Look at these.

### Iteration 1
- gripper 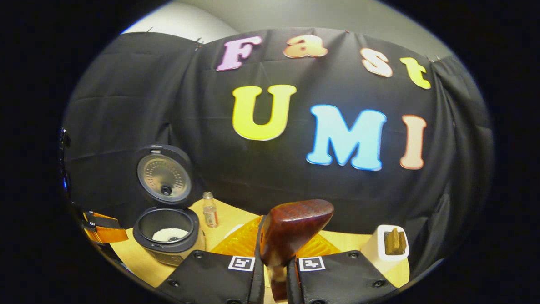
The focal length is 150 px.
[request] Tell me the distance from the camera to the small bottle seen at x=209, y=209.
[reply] 49.9 cm
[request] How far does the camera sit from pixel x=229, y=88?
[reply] 72.1 cm

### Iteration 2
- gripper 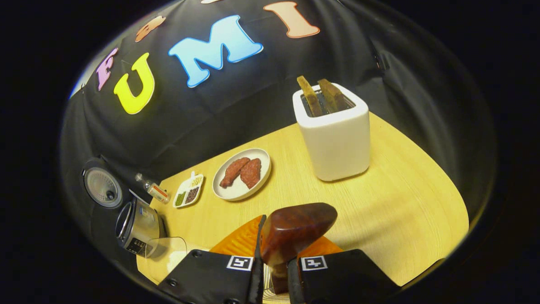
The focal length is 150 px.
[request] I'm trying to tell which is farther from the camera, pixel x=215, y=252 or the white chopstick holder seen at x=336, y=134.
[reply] the white chopstick holder seen at x=336, y=134
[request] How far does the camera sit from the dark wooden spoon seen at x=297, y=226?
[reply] 5.7 cm
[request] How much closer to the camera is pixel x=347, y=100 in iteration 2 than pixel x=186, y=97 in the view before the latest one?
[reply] 63.3 cm
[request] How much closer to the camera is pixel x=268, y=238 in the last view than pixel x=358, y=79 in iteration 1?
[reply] 47.1 cm
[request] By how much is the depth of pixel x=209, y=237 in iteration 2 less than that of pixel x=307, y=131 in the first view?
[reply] 33.6 cm
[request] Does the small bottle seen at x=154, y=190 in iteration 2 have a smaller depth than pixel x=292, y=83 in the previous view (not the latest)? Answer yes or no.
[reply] yes
